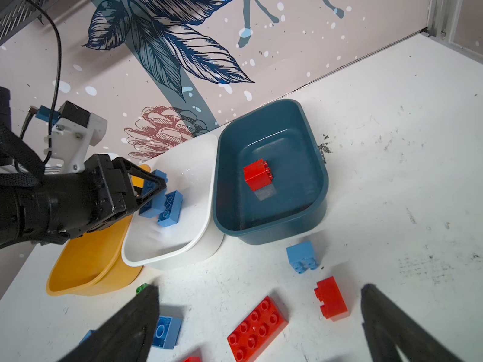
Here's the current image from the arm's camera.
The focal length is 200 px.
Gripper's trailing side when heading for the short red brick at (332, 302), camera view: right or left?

left

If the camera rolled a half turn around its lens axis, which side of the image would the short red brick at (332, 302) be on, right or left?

left

